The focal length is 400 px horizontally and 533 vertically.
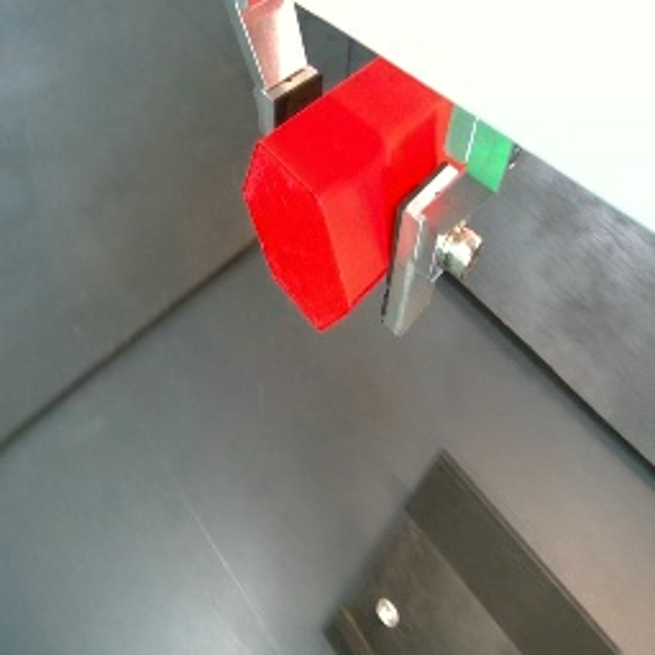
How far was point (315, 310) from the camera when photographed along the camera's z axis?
0.455 feet

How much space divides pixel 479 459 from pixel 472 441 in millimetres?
11

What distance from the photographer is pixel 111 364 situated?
302mm

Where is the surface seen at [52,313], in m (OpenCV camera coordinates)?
(-0.185, -0.009, 0.274)

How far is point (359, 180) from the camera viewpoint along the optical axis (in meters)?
0.112

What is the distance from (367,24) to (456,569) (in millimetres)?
242

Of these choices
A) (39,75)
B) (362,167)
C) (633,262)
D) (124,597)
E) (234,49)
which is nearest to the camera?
(362,167)

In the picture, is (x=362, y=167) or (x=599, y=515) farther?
(x=599, y=515)

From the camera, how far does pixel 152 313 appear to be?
0.312 meters

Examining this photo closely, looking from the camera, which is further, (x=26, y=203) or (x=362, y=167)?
(x=26, y=203)

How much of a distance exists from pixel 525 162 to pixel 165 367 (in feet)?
1.017

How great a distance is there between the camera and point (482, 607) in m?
0.242

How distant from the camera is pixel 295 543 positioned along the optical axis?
0.258m

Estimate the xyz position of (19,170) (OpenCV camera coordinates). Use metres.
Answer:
(-0.195, -0.078, 0.257)

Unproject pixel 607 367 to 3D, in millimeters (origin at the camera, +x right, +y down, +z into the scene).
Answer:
(215, 21, 297)

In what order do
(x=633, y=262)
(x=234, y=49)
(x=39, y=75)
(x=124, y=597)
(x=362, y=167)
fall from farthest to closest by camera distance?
(x=234, y=49) → (x=633, y=262) → (x=39, y=75) → (x=124, y=597) → (x=362, y=167)

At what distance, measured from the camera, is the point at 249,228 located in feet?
1.149

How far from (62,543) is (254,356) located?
0.154m

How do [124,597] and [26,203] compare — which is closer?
[124,597]

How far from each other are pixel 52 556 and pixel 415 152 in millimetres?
273

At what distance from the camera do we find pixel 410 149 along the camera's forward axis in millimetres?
123

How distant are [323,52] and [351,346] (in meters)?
0.212

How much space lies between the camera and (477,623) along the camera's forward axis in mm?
238
